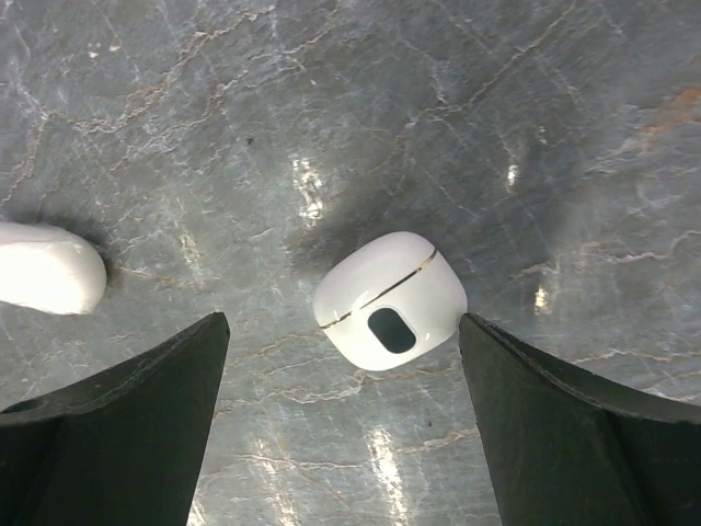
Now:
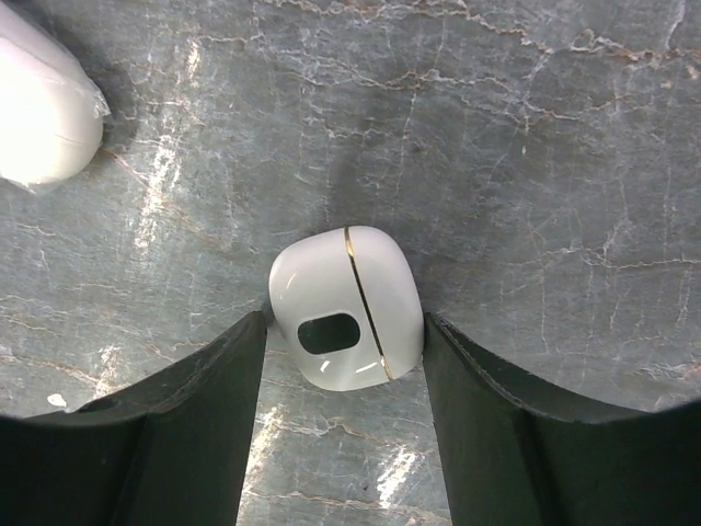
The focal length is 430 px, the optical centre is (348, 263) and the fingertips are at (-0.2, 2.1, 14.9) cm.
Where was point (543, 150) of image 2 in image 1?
[326, 70]
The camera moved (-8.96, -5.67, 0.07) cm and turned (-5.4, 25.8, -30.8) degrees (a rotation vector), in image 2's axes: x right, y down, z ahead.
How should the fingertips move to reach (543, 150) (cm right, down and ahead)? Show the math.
Match in image 1: (326, 70)
Lens distortion: small
Corrected for the turn = (326, 70) rotated by (5.4, -25.8, 30.8) degrees = (252, -33)
Disparity in x = 252 - 543 = -291 px
Pixels from centre = 252 - 348 = -96 px
Depth = (focal length * move right - pixels from centre * move ahead) / disparity = (430 * (-8.96) - (-96) * 0.07) / (-291) = (-3852.8 - (-6.72)) / (-291) = -3846.08 / (-291) = 13.2 cm
Right of the camera = (x - centre x) * depth / focal length = (543 - 348) * 13.2 / 430 = 6.0 cm
Down from the camera = (y - centre y) * depth / focal length = (150 - 263) * 13.2 / 430 = -3.5 cm
Offset = (right, down, depth) - fingertips = (6.0, -3.5, 13.2) - (-0.2, 2.1, 14.9) = (6.2, -5.6, -1.7) cm
Between the fingers? no
